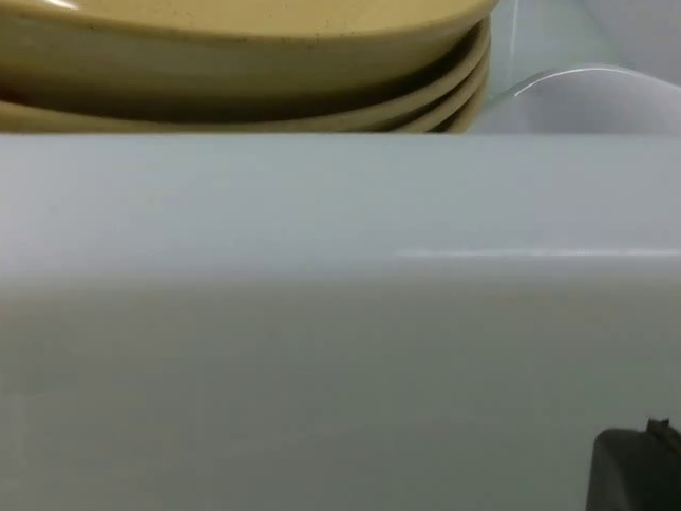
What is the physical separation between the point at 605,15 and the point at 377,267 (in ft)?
1.371

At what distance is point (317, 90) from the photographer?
0.630 feet

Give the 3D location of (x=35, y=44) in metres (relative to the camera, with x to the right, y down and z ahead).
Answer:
(-0.054, -0.037, 0.168)

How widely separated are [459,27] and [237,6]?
14.5 centimetres

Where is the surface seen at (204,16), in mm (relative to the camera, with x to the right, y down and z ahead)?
(-48, -84, 334)

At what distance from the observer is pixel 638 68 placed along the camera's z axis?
47.6 centimetres

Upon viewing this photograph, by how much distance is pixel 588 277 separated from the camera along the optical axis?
0.453ft

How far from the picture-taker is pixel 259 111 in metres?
0.189

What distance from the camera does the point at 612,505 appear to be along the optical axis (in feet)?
0.354

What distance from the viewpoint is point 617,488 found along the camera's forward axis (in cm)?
10.7

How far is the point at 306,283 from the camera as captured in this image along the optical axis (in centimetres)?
13.2

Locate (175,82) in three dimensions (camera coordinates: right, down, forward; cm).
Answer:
(-3.1, -3.2, 17.8)

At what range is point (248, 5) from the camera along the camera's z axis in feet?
1.087

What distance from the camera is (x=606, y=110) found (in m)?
0.346

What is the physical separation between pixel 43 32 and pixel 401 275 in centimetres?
8.1
